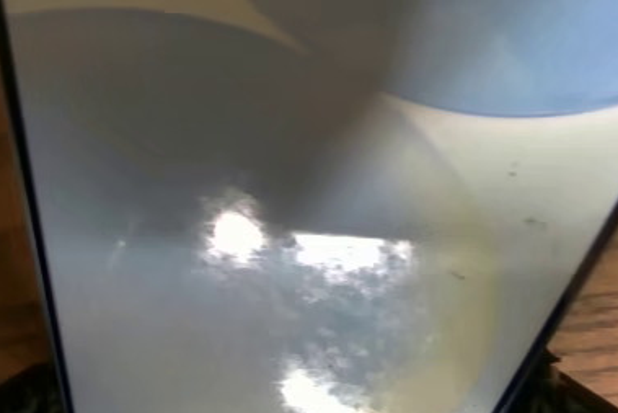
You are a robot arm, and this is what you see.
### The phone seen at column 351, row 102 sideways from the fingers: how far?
Right: 1.1 centimeters.

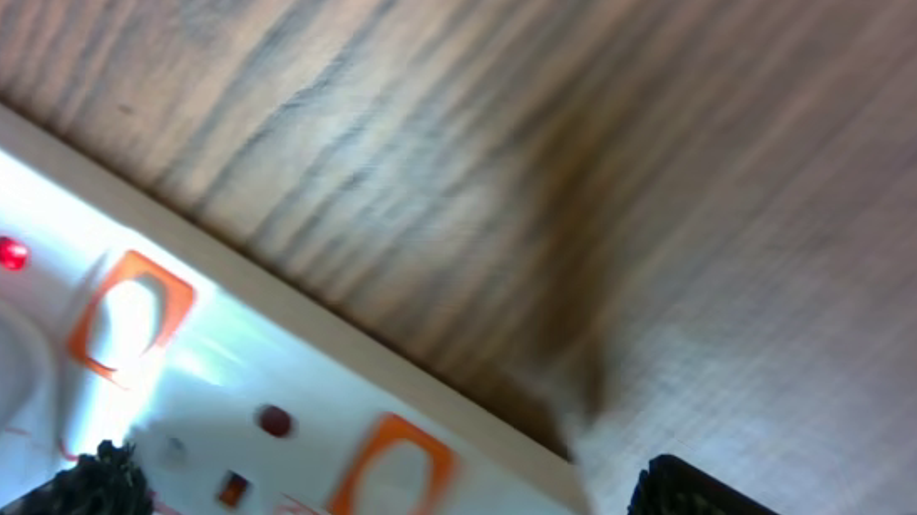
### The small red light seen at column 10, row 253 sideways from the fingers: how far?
Left: 6.7 centimeters.

